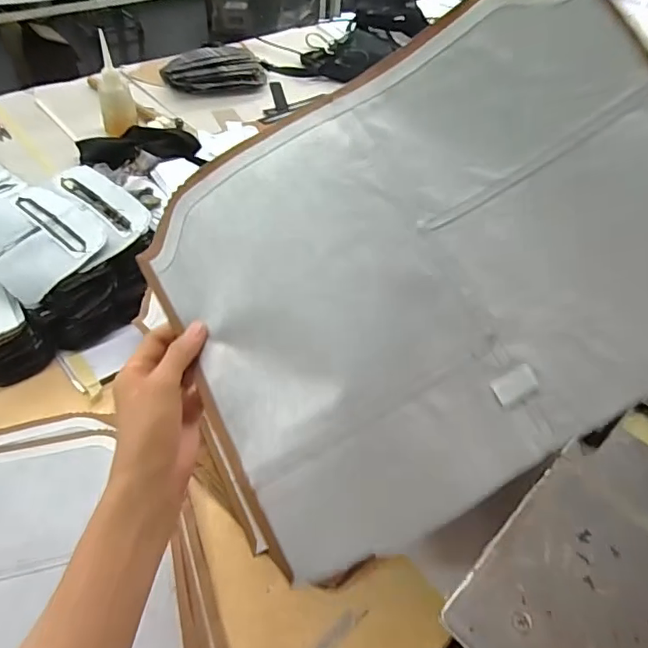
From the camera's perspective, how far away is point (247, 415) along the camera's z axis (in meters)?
0.36

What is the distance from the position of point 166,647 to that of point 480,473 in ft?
0.98

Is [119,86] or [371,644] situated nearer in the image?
[371,644]

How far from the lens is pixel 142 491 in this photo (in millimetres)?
319

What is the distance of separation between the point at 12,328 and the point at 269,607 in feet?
1.39

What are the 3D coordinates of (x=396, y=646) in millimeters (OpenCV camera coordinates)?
(64, 282, 436)

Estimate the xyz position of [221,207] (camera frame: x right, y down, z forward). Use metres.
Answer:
(-0.080, -0.091, 0.389)

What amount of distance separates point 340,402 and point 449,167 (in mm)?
200

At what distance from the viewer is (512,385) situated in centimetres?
36.5

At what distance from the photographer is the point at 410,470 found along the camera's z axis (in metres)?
0.35

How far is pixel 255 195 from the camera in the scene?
0.38 metres

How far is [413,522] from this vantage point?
344 millimetres

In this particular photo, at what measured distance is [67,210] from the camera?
26.21 inches

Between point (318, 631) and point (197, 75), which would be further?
point (197, 75)

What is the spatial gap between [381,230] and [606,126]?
176 millimetres

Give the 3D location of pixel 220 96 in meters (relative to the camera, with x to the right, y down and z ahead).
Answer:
(-0.243, -0.535, 1.179)

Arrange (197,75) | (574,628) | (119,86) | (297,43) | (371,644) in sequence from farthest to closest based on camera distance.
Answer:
1. (297,43)
2. (197,75)
3. (119,86)
4. (371,644)
5. (574,628)

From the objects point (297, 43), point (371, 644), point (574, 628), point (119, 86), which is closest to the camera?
point (574, 628)

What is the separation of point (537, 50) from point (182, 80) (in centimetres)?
97.7

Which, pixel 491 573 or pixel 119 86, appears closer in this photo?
pixel 491 573

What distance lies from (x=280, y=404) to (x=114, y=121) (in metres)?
0.86

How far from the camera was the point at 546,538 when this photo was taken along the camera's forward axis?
0.38m

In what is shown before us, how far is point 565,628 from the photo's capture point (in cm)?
34.3
